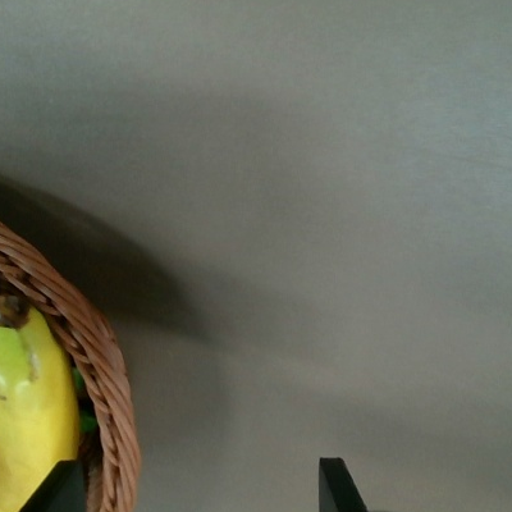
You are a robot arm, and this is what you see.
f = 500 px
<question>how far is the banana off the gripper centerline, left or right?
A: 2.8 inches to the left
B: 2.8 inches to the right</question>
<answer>A</answer>
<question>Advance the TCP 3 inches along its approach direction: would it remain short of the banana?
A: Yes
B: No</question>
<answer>B</answer>
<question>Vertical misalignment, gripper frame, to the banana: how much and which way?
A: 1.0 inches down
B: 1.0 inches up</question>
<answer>B</answer>
